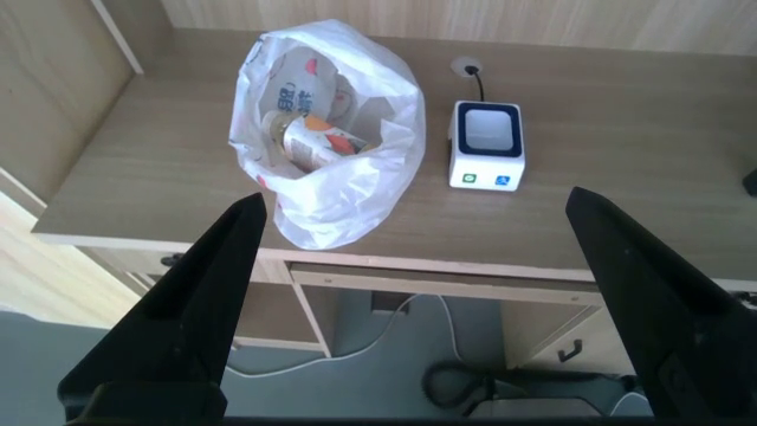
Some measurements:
> Tell me if the bag is wider than 0.2 meters. Answer in JSON.
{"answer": true}
> The bag — depth? Report lengths in m. Answer in JSON.
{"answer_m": 0.605}
